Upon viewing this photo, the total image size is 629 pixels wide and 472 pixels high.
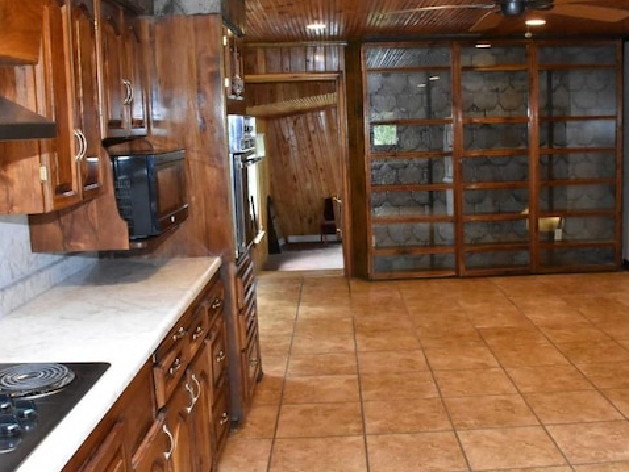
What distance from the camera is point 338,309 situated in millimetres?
5829

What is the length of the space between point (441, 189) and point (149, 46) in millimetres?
3833

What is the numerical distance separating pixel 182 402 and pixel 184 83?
5.34 ft

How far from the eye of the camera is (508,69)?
649 cm

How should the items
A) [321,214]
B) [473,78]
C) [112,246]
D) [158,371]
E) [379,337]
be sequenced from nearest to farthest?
[158,371], [112,246], [379,337], [473,78], [321,214]

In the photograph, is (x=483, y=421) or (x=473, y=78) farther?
(x=473, y=78)

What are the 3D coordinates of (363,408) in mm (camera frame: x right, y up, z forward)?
(270, -943, 3827)

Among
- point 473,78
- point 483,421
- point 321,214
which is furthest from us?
point 321,214

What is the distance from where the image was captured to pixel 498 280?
21.6 ft

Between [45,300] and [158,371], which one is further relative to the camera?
[45,300]

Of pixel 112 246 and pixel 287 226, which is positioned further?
pixel 287 226

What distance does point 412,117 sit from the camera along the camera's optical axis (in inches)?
257

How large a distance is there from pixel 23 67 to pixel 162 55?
136 centimetres

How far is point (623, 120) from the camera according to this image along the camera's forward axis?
6.66m

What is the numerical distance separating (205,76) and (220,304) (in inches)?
43.4

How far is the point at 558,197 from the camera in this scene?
6725 mm

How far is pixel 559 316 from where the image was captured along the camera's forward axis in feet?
17.6

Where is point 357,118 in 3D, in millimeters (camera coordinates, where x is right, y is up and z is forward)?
(405, 1106, 6595)

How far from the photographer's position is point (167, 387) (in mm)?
2315

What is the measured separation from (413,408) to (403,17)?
3011mm

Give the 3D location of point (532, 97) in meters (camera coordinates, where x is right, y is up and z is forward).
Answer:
(2.04, 1.29, 6.51)

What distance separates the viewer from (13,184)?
2180mm

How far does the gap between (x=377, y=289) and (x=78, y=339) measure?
4.37 m
